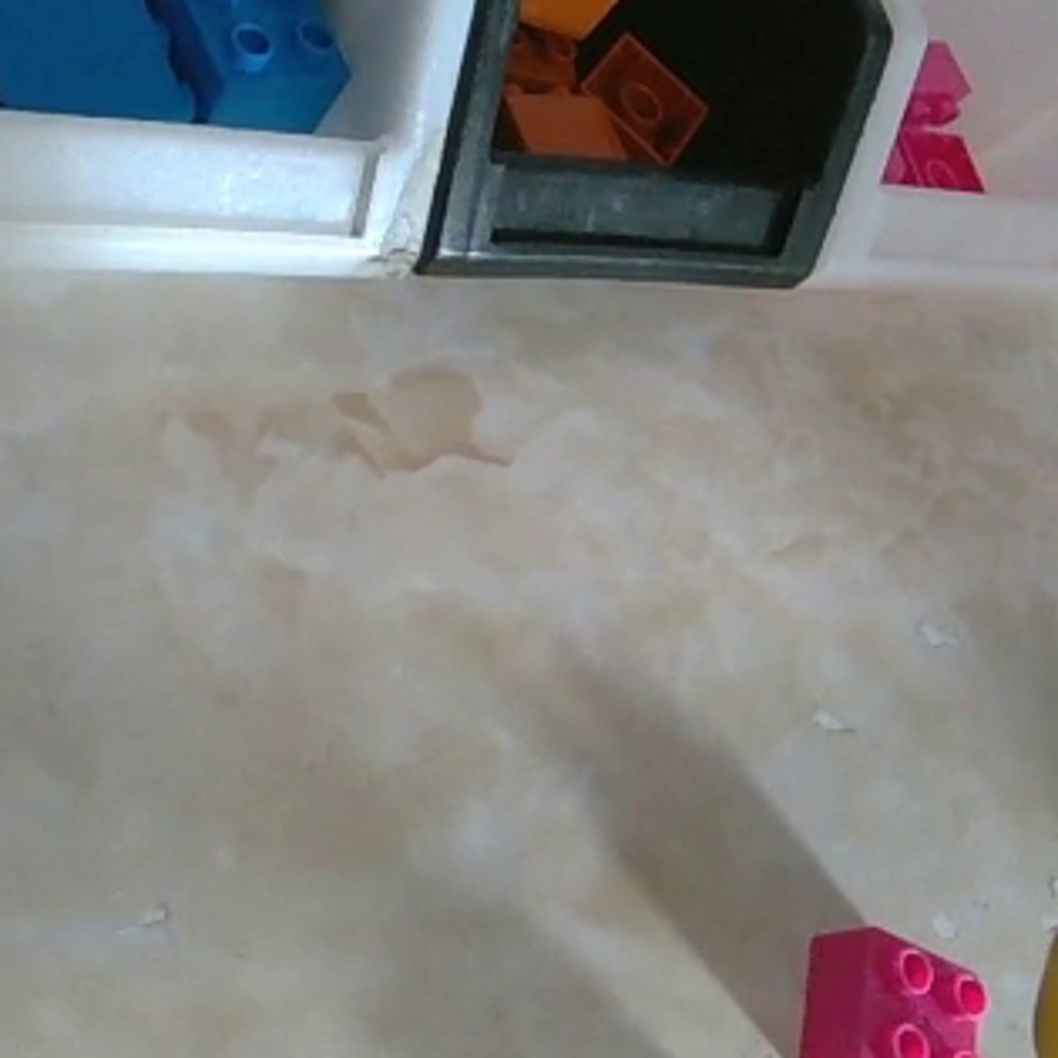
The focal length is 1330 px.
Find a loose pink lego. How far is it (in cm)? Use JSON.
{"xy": [891, 1016], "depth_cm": 27.7}
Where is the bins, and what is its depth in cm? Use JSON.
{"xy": [105, 196], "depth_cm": 25.2}
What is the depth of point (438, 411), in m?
0.314
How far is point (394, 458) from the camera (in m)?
0.303
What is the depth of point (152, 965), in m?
0.235
